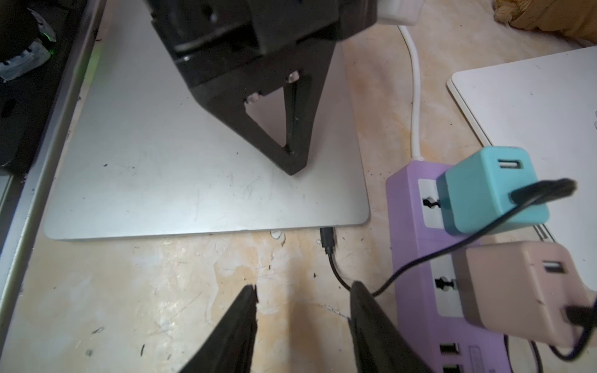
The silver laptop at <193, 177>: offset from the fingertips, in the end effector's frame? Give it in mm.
Move the gripper 78 mm left, 24 mm up and 75 mm forward.
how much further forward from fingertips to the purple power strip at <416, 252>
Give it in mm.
It's 45 mm.
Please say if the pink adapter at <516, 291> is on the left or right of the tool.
The answer is right.
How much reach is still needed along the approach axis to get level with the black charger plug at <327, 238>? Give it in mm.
59 mm.
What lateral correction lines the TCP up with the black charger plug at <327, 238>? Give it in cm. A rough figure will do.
My estimate is 2 cm right.
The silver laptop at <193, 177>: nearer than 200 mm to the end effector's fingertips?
yes
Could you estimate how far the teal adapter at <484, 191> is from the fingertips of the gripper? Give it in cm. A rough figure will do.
11 cm from the fingertips.
